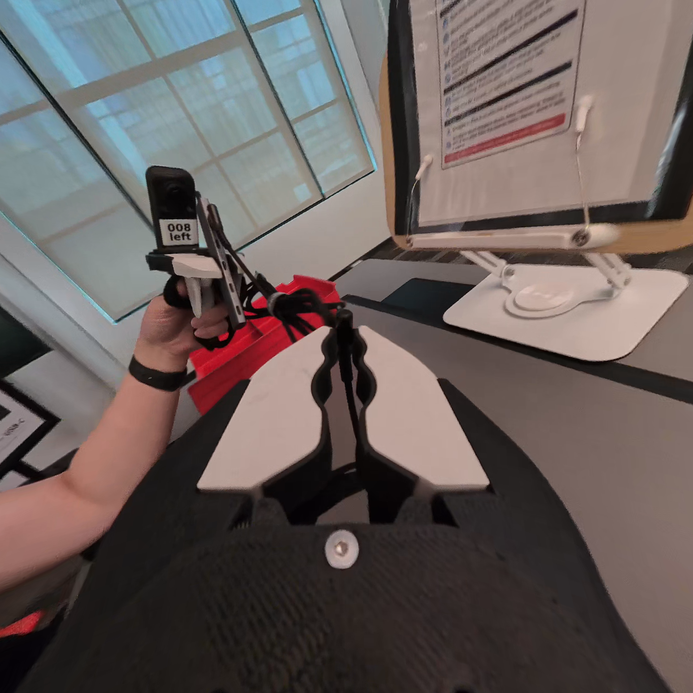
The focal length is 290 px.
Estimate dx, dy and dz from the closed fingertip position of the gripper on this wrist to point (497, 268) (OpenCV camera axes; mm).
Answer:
(226, -109, 286)

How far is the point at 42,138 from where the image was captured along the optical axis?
199.9 cm

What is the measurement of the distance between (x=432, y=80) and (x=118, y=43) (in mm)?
3078

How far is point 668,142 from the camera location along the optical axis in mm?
177

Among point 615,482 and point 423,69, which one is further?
point 423,69

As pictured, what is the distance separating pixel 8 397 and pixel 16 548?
61.9cm

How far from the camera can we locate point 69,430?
7.612 feet

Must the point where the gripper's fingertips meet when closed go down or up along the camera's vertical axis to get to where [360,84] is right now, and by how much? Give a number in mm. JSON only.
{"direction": "up", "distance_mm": 2567}

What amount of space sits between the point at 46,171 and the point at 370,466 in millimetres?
3156

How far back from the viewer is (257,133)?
8.543ft

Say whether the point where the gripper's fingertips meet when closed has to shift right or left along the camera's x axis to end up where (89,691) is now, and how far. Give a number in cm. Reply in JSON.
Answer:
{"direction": "left", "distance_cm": 3.1}

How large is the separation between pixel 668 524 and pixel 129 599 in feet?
0.925

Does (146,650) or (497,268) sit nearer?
(146,650)

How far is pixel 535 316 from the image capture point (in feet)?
1.189

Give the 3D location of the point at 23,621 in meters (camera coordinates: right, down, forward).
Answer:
(-1.187, 1.012, 1.069)

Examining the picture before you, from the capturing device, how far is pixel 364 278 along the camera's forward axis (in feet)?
2.445

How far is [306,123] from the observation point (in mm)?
2780

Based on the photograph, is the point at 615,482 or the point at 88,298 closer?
the point at 615,482

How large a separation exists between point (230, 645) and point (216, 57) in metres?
3.453

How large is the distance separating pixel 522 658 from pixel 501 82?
0.354m

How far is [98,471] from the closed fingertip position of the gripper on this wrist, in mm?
403

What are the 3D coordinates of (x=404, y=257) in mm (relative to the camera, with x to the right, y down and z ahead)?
(570, -877, 2879)

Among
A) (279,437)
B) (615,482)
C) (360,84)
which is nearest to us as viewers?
(279,437)

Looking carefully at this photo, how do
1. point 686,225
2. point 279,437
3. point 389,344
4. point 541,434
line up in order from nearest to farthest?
point 279,437 → point 389,344 → point 686,225 → point 541,434

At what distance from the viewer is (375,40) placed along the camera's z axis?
256.7 cm

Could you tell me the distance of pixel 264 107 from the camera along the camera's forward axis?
8.473 feet

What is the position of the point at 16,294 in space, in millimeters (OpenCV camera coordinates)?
(-2097, -329, 1845)
